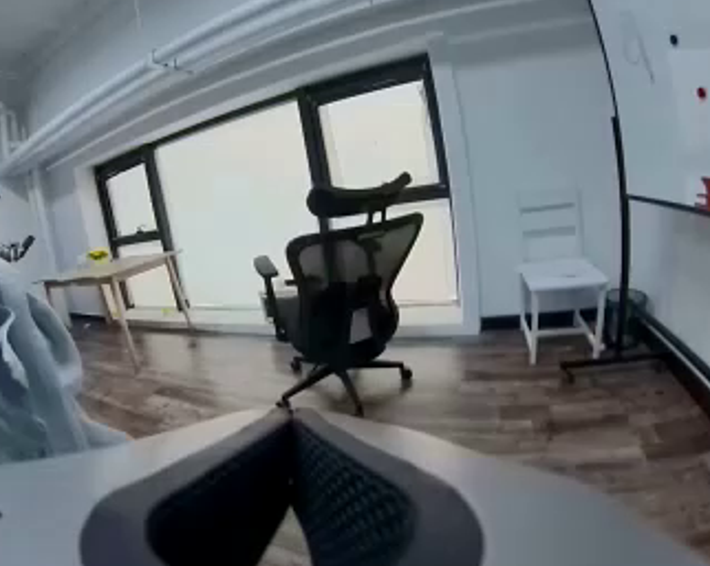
<question>Locate the garment and estimate the distance from the camera (centimeters).</question>
<answer>(9, 366), 15 centimeters</answer>
